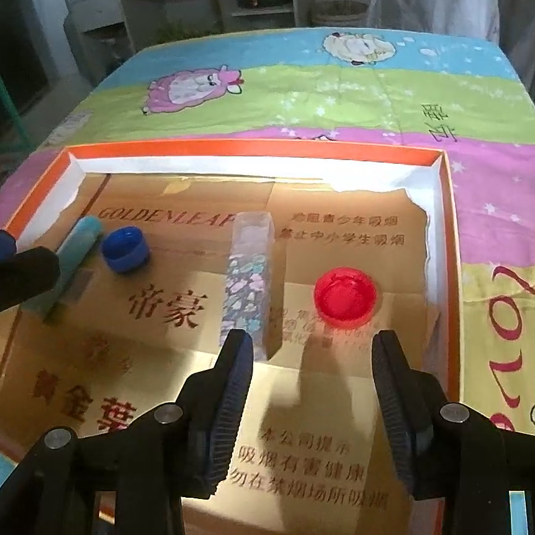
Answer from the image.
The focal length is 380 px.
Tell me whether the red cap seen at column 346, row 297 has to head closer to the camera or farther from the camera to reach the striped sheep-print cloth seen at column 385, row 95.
farther
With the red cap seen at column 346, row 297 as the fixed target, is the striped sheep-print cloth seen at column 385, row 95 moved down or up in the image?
down
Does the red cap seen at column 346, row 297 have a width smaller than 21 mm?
no
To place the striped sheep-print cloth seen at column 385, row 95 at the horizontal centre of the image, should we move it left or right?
left
